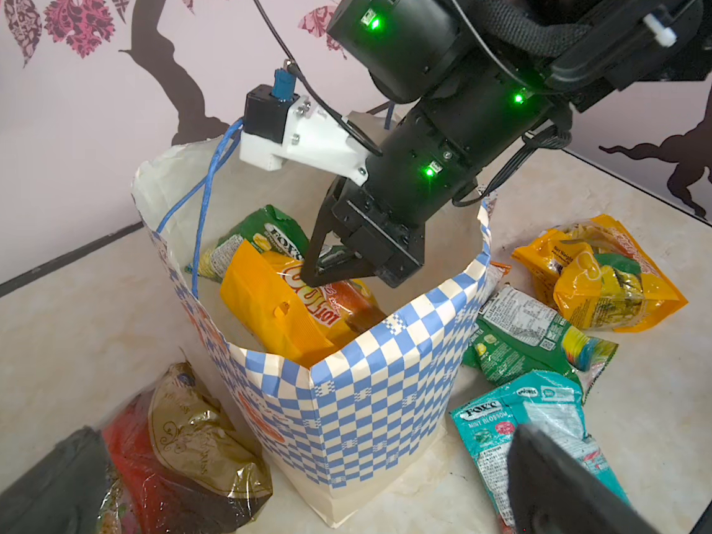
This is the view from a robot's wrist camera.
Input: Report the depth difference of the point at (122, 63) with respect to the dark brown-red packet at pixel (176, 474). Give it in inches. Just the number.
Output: 6.2
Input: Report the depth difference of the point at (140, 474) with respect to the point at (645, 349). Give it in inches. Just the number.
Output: -7.7
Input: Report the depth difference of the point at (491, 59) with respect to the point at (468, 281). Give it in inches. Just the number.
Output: -3.1
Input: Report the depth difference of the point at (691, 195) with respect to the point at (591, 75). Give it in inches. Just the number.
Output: 23.0
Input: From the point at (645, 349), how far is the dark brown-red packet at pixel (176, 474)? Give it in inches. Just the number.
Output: 21.8
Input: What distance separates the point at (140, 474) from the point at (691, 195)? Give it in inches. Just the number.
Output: 35.6
